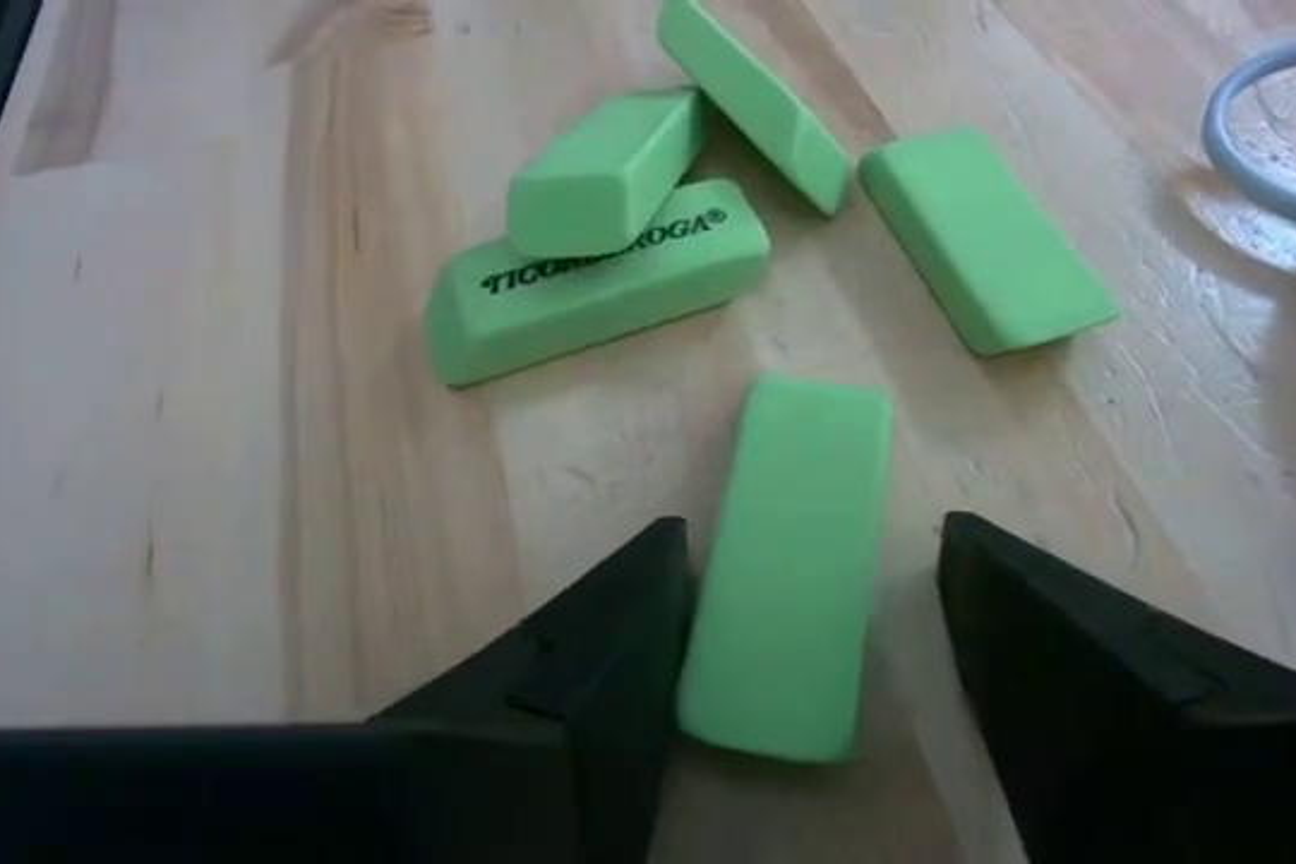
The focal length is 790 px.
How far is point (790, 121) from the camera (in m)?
0.12
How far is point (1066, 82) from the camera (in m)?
0.15
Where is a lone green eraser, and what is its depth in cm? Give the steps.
Pixel: (790, 562)
Edge pixels: (761, 756), (810, 380)
Size in pixels = sqrt((810 - 761)^2 + (756 - 380)^2) = 379 px
Physical size: about 4.9 cm
Distance = focal length * physical size / size in pixels = 790 * 4.9 / 379 = 10.2 cm
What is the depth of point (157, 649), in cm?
9.7
